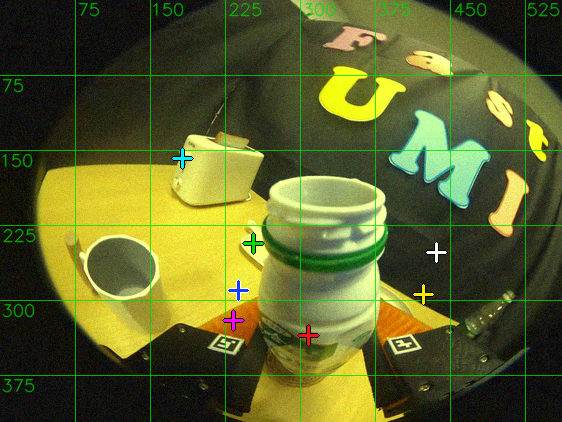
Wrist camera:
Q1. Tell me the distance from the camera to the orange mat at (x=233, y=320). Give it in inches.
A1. approx. 3.7 inches

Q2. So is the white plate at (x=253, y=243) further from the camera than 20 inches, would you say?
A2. no

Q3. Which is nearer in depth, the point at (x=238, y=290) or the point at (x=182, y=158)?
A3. the point at (x=238, y=290)

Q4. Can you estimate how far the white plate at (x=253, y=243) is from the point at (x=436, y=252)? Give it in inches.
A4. approx. 23.3 inches

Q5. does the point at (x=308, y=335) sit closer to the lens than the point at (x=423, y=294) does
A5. yes

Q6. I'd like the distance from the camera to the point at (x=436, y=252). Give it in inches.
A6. approx. 18.8 inches

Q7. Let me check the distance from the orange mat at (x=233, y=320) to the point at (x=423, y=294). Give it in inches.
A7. approx. 28.9 inches

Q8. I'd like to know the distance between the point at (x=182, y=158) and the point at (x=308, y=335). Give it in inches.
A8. approx. 19.8 inches

